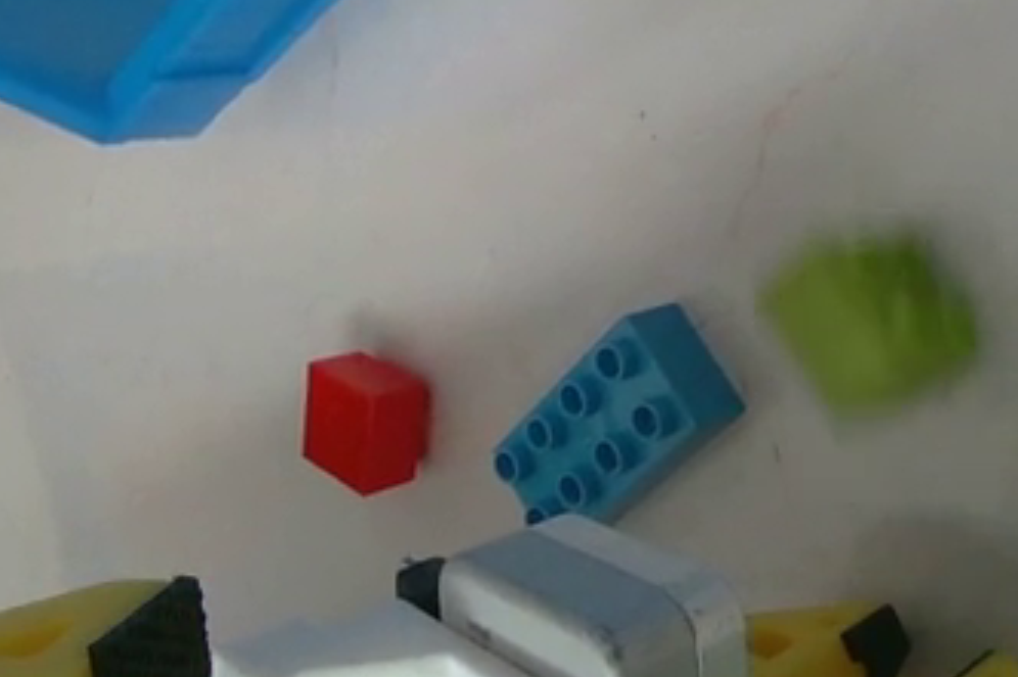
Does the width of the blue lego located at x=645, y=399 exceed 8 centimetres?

no

